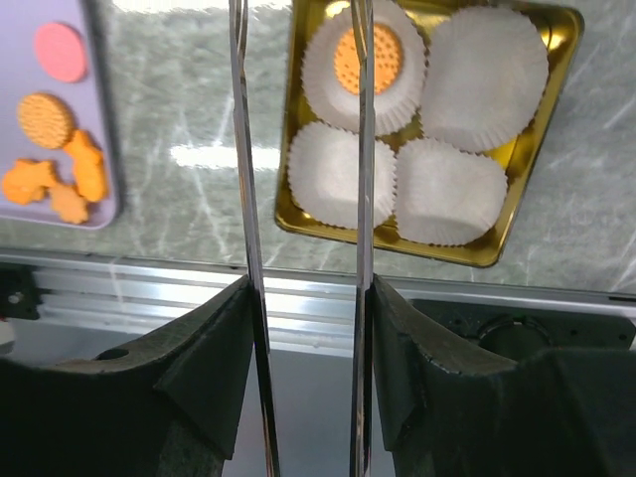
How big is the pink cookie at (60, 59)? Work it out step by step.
Actual size ≈ 4.3 cm
Opposite edges: (60, 24), (60, 80)
Size in the image = 80 − 24 = 56 px
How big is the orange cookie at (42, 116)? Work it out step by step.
Actual size ≈ 4.9 cm
Opposite edges: (24, 98), (66, 140)
Size in the image = √((66 − 24)² + (140 − 98)²) = 59 px
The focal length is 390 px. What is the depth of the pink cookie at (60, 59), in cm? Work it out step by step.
Distance = focal length × actual size ÷ size in the image = 390 × 4.3 ÷ 56 = 29.9 cm
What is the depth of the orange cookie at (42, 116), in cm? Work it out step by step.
Distance = focal length × actual size ÷ size in the image = 390 × 4.9 ÷ 59 = 32.4 cm
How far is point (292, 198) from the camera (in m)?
0.317
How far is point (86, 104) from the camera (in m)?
0.337
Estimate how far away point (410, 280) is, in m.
0.365
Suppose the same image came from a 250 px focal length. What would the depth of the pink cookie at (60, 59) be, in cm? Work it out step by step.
Distance = focal length × actual size ÷ size in the image = 250 × 4.3 ÷ 56 = 19.2 cm
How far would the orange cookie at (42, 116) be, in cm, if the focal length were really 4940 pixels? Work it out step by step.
Distance = focal length × actual size ÷ size in the image = 4940 × 4.9 ÷ 59 = 410.3 cm
